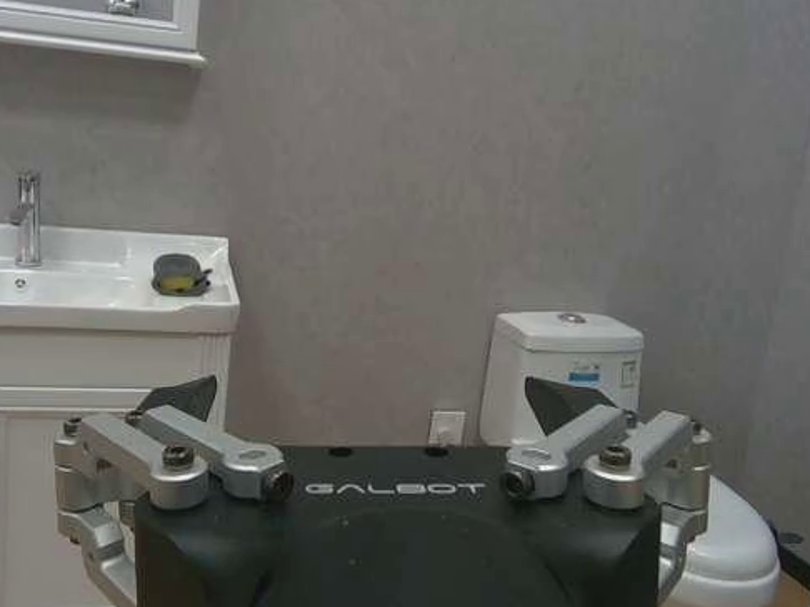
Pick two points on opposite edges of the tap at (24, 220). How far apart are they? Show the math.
Actual size ≈ 18.9 cm
Edge pixels: (23, 172), (25, 266)
Size in pixels = sqrt((25 - 23)^2 + (266 - 172)^2) = 94 px
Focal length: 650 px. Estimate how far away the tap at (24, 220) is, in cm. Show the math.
Depth = focal length * actual size / size in pixels = 650 * 18.9 / 94 = 130.7 cm
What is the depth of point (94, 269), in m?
1.346
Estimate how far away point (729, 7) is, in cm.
165.6
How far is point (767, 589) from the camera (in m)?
1.035
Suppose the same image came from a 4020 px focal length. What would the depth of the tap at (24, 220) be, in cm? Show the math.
Depth = focal length * actual size / size in pixels = 4020 * 18.9 / 94 = 808.3 cm
